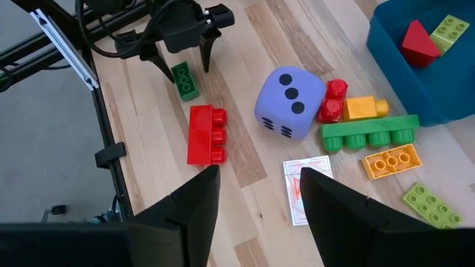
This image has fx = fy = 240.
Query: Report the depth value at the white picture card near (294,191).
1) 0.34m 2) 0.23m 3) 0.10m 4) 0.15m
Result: 1
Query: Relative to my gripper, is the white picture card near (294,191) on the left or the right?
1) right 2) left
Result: 1
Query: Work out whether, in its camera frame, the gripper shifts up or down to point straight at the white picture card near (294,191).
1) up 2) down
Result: 2
